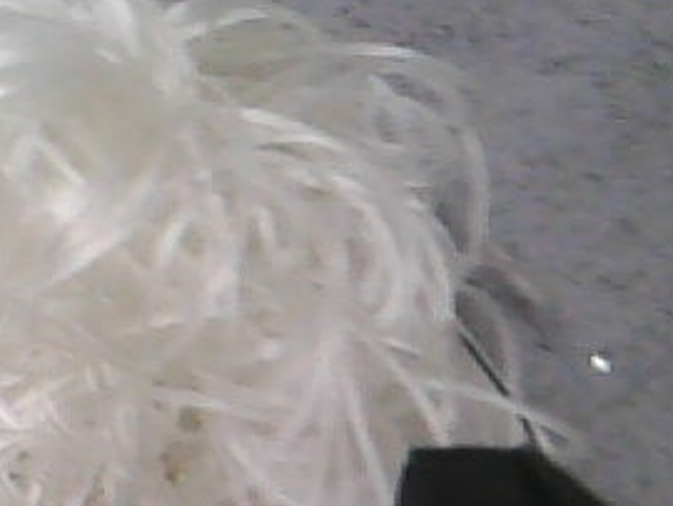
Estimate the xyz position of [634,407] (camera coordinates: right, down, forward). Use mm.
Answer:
(73, 38, 327)

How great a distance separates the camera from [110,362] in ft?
0.63

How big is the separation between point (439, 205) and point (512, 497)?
0.752 feet

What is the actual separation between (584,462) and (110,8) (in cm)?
17.9

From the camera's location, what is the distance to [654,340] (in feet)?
1.10

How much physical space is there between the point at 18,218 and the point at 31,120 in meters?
0.01

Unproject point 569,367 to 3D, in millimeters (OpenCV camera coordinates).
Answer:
(58, 29, 325)

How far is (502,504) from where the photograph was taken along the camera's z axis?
10.3cm

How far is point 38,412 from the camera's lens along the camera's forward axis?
19.7cm

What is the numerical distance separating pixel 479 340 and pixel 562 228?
4.1 cm

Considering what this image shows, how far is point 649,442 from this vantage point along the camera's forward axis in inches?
12.77

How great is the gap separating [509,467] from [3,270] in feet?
0.35

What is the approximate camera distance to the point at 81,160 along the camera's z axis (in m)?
0.19

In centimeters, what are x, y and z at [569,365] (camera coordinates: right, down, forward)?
(5.8, 2.8, 32.5)

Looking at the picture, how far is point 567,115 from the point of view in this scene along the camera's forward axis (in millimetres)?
351

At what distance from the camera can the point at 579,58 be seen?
35.9cm

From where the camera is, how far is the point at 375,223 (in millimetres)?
217
